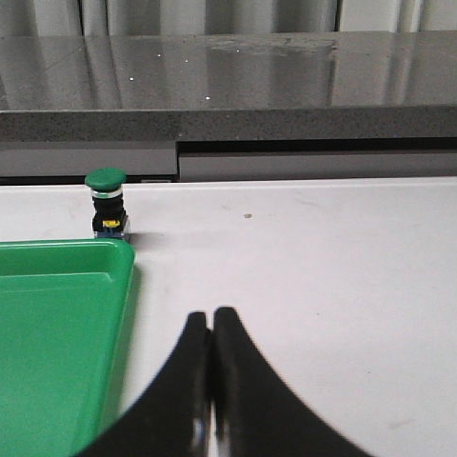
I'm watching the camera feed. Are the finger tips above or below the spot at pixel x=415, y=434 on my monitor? above
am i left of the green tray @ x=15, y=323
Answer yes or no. no
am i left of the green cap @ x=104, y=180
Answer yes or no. no
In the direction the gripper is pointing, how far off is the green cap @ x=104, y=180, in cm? 31.6 cm
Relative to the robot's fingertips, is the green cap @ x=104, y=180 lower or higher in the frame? higher
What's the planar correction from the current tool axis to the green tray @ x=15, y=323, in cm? left: 15.6 cm / down: 13.7 cm
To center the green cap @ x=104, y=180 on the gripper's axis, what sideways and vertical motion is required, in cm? left: 10.1 cm / down: 4.8 cm
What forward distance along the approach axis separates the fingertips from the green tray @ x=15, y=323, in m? 0.220 m
